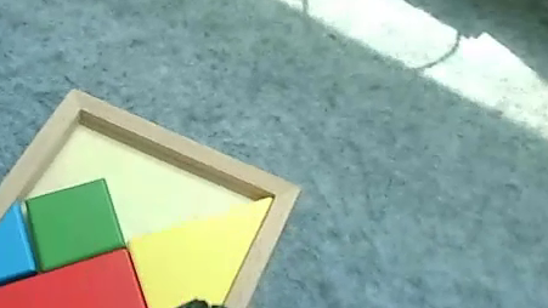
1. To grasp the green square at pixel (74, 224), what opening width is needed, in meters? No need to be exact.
0.03 m
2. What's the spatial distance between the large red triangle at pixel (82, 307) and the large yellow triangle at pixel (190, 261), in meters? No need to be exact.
I'd say 0.05 m.
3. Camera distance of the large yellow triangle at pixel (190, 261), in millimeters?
The large yellow triangle at pixel (190, 261) sits about 229 mm away.
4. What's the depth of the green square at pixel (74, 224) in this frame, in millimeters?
228 mm, roughly.
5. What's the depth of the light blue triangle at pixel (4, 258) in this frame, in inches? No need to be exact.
Its depth is about 9 in.
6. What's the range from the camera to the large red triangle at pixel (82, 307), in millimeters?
Depth: 216 mm.
